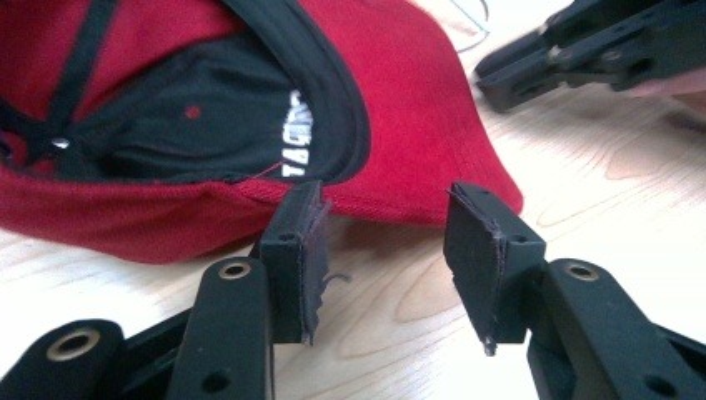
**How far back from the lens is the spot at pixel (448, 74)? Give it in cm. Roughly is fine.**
Roughly 23cm from the viewpoint.

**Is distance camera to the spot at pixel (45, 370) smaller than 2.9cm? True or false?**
false

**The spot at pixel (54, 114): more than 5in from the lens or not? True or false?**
true

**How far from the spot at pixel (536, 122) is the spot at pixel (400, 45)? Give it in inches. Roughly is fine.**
I'd say 4in.

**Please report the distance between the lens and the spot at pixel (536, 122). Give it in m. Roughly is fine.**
0.23m.

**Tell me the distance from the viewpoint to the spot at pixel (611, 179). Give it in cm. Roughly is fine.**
Estimated at 21cm.

